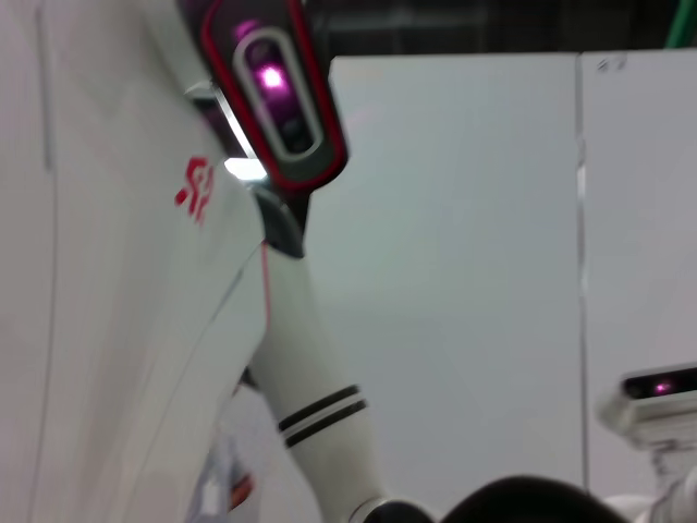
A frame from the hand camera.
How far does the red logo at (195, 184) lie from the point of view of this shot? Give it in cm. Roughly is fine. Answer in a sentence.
Relative to the camera, the red logo at (195, 184) sits at a depth of 29 cm.
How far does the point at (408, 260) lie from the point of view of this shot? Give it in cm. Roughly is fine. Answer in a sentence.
Relative to the camera, the point at (408, 260) sits at a depth of 92 cm.
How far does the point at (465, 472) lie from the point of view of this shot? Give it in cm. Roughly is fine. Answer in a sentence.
Relative to the camera, the point at (465, 472) sits at a depth of 79 cm.
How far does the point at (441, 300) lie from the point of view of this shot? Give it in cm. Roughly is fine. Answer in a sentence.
Relative to the camera, the point at (441, 300) sits at a depth of 89 cm.
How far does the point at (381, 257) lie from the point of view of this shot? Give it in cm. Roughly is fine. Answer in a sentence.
Relative to the camera, the point at (381, 257) sits at a depth of 93 cm.
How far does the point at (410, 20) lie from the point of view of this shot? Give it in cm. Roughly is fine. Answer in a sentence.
Relative to the camera, the point at (410, 20) sits at a depth of 202 cm.
